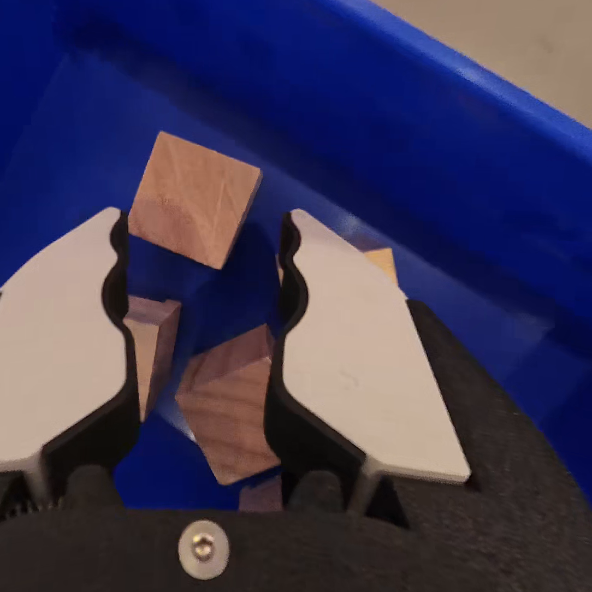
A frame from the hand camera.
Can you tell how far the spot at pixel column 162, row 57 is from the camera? ~171 millimeters
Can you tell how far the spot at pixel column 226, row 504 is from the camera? ~213 millimeters
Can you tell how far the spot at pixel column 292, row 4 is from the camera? ~89 millimeters
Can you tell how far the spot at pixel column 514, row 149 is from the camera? ~103 millimeters
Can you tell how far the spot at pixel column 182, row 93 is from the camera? ~175 millimeters
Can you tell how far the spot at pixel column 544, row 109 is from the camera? ~90 millimeters
